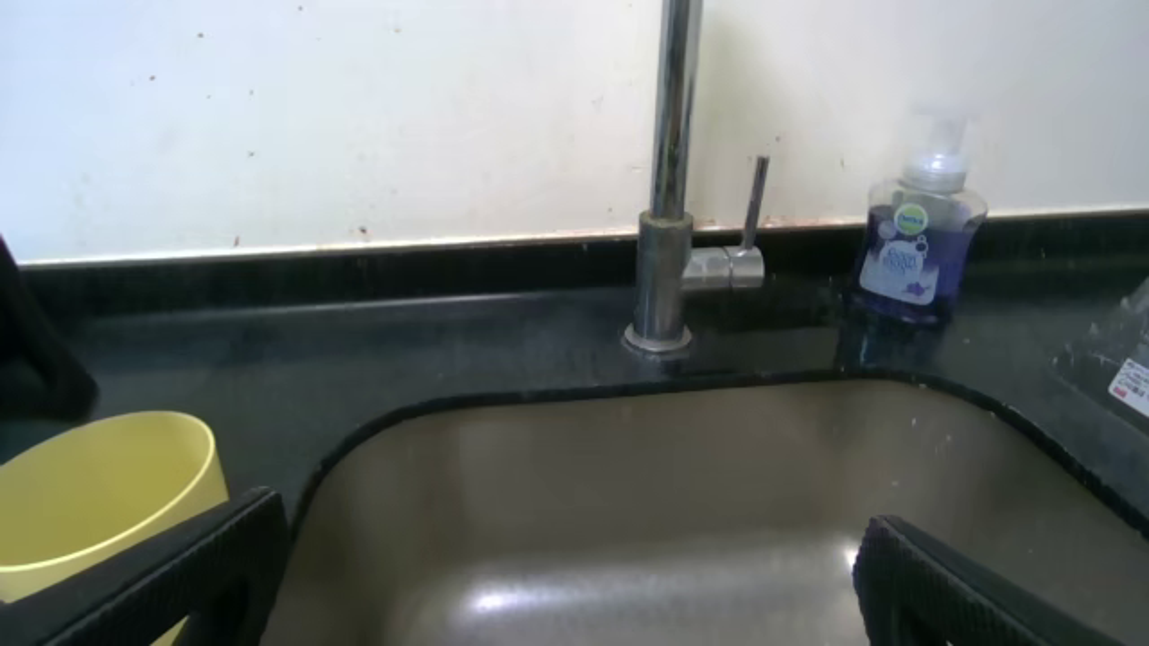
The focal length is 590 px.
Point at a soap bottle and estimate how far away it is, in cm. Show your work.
Pixel: (927, 214)
Edges: (890, 317), (956, 118)
Span in pixels = √((956 - 890)² + (317 - 118)²) = 210 px
Actual span ≈ 15.9 cm
Depth = focal length · actual span / span in pixels = 590 · 15.9 / 210 = 44.7 cm
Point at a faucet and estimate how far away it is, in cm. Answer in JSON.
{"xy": [679, 270], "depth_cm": 41.2}
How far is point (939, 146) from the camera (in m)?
0.445
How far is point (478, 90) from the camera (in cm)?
44.0
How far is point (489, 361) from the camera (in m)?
0.428
